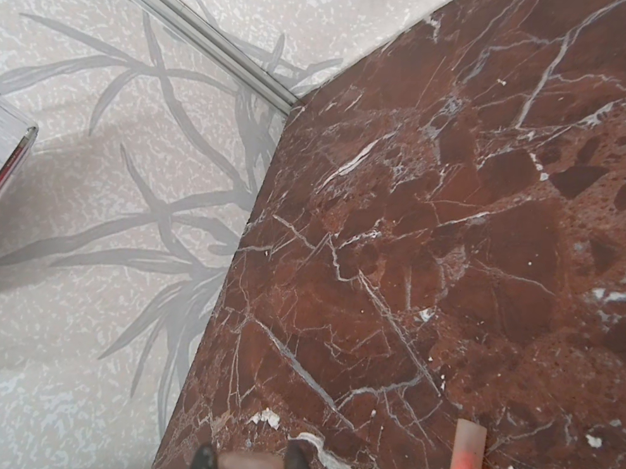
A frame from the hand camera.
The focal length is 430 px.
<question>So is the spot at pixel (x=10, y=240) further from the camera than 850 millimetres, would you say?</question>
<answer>No.</answer>
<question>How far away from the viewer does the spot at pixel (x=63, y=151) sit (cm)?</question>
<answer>Roughly 57.3 centimetres.</answer>
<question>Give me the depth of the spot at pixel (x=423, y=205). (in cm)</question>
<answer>I'd say 39.9 centimetres.</answer>
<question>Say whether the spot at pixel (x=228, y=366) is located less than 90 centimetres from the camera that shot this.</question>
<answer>Yes.</answer>
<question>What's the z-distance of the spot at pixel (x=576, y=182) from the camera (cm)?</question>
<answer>About 30.5 centimetres from the camera.</answer>
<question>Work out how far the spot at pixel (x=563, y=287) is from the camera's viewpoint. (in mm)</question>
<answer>About 280 millimetres.</answer>
